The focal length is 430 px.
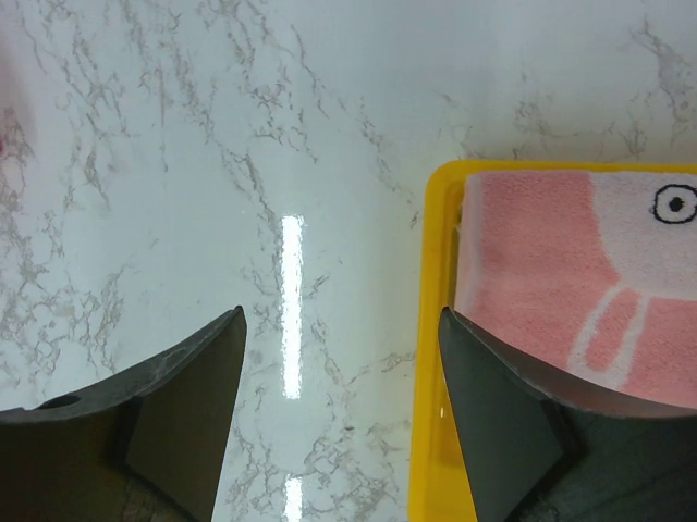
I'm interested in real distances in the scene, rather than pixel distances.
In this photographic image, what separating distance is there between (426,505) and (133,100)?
373 millimetres

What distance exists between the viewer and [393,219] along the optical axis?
31.1 cm

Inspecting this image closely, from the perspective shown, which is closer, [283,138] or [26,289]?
[283,138]

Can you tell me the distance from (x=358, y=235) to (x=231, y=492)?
0.267m

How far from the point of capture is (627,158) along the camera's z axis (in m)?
0.270

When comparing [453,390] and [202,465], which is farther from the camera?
[453,390]

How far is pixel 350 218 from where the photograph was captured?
1.043 ft

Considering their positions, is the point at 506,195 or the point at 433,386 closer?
the point at 506,195

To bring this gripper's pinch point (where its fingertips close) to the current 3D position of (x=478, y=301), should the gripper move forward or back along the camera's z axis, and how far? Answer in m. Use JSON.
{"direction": "forward", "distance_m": 0.071}

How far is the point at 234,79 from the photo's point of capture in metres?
0.319

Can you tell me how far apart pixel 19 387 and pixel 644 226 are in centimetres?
54.3

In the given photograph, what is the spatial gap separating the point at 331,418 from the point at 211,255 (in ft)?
0.547

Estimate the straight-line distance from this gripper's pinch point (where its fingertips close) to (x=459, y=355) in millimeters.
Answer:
43

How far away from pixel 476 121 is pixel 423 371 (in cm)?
16.9

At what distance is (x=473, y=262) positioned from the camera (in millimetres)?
215

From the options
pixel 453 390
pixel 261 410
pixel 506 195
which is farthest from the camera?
pixel 261 410

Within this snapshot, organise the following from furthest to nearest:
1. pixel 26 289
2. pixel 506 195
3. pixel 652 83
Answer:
pixel 26 289 → pixel 652 83 → pixel 506 195

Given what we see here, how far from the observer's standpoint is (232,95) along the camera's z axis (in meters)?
0.322

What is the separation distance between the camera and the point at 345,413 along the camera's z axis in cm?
34.7

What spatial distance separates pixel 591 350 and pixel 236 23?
12.61 inches

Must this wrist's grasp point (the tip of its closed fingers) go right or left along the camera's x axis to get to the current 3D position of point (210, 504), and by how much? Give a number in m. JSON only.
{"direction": "left", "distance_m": 0.034}

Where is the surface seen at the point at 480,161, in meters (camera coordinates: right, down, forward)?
(0.074, -0.055, 0.233)

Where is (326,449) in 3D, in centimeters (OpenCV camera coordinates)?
(-1.7, 15.8, 35.7)

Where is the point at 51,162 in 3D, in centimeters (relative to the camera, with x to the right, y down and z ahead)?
(-25.8, -8.7, 36.9)

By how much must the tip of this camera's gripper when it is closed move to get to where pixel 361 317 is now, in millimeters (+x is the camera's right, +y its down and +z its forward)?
(13, 22, 181)

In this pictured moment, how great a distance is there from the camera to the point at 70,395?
0.080 meters

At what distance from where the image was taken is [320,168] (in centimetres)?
31.6
